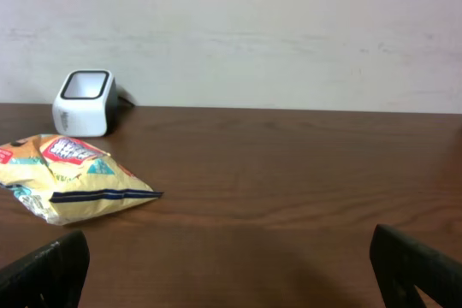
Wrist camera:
Prompt: How much does the wrist need to advance for the fingertips to be even with the white-and-yellow plastic snack bag located at (69, 183), in m?
Response: 0.184 metres

Prompt: Does the white-and-yellow plastic snack bag located at (69, 183) sit on the left-hand side of the gripper in this picture?
Response: yep

